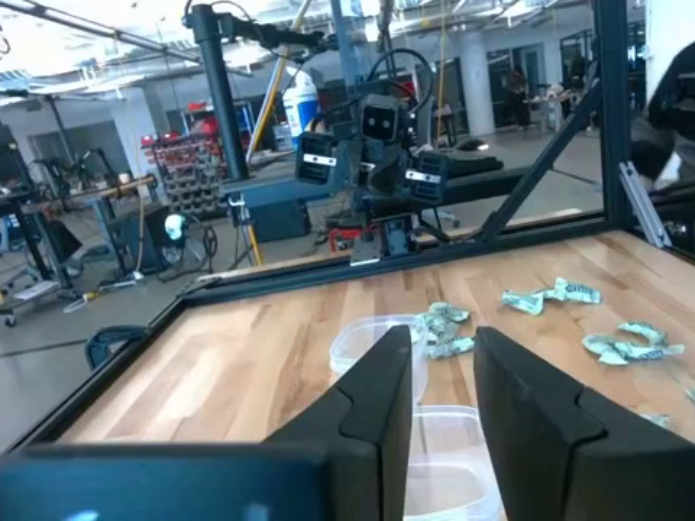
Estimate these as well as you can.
Find the distance between the larger container at x=452, y=491 and the camera. Give it in centimeters. Reply in plain English.
Answer: About 25.9cm.
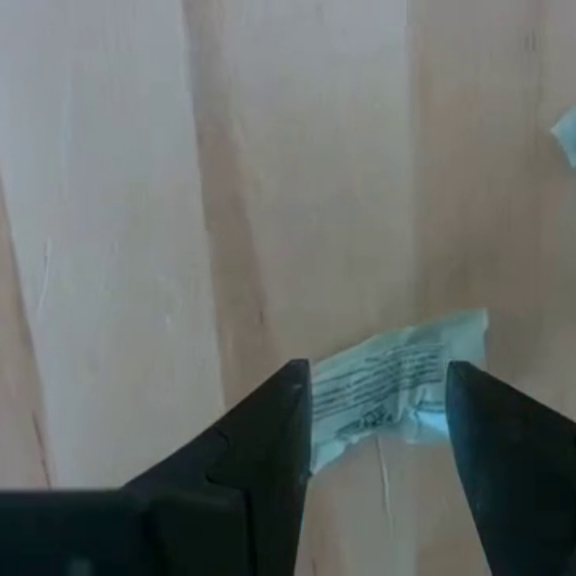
Find the distance between the flatter printed packet at x=381, y=383 and the camera. Give it in centimeters. Reply in plain English.
Answer: About 12.3cm.
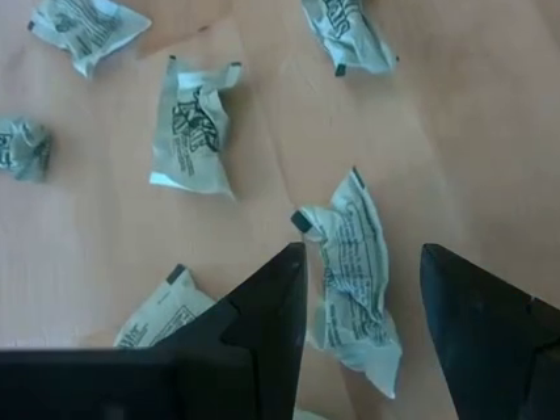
Find the distance between the flatter packet at x=193, y=120 and the camera. Give it in centimeters. Reply in plain English.
Answer: About 14.2cm.
